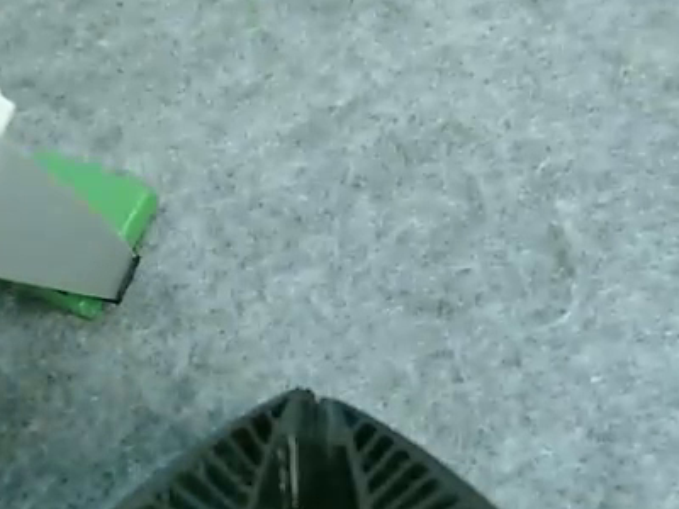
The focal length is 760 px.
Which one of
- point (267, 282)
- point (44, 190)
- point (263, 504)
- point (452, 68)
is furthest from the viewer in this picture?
point (452, 68)

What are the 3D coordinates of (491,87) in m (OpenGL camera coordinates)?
(0.040, 0.044, -0.202)

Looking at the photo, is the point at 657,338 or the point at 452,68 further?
the point at 452,68

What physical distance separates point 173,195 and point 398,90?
2.59 inches

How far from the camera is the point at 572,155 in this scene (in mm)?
189

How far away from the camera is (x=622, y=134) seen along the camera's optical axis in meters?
0.189

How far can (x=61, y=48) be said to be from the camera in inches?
9.18

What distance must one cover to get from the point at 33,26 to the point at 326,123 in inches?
4.03

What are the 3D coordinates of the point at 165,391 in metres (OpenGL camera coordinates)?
(-0.040, -0.032, -0.178)

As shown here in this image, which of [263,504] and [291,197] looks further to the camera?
[291,197]

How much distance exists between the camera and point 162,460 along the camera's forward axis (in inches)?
6.71

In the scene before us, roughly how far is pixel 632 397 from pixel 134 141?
14.3 cm

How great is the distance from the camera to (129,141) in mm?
213

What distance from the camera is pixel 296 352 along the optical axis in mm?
177

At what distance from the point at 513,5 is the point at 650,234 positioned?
0.078m

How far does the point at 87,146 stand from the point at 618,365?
0.490 feet

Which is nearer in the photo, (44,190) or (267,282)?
(44,190)

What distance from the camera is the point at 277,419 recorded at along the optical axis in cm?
12.2

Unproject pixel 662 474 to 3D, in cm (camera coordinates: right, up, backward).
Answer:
(6.5, -4.4, -15.3)

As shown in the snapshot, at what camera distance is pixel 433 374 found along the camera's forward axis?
0.170m

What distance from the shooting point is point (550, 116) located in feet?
0.640

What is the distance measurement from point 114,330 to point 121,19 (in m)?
0.101

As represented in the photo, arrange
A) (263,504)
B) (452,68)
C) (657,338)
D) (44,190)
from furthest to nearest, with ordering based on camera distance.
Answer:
(452,68) → (657,338) → (44,190) → (263,504)
